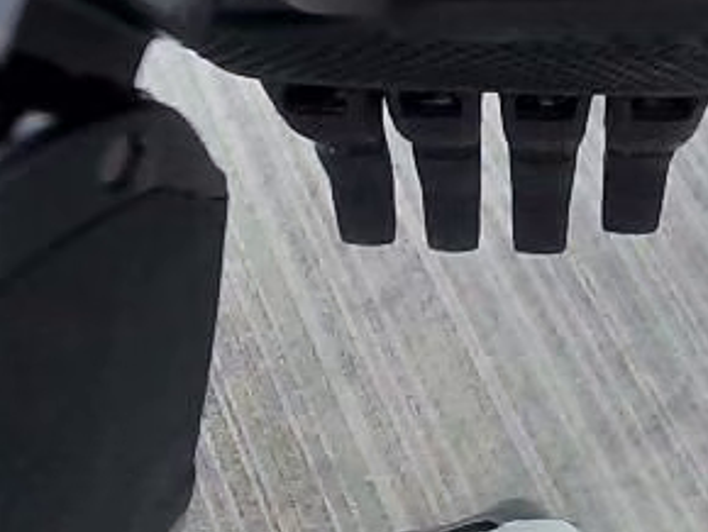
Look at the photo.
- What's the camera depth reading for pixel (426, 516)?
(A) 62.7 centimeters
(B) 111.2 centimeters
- (A) 62.7 centimeters
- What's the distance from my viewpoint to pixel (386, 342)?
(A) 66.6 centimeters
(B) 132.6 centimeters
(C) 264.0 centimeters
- (A) 66.6 centimeters
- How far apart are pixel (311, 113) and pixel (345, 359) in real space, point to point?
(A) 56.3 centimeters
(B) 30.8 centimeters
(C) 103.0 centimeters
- (A) 56.3 centimeters
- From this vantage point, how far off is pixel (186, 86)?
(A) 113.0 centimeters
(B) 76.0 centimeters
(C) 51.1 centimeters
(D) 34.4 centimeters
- (B) 76.0 centimeters
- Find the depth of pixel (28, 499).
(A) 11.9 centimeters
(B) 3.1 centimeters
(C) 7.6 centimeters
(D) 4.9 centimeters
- (C) 7.6 centimeters
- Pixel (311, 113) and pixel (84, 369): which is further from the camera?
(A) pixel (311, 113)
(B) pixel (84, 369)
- (A) pixel (311, 113)
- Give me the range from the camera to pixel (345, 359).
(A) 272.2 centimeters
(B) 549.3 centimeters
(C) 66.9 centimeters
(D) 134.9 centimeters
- (C) 66.9 centimeters
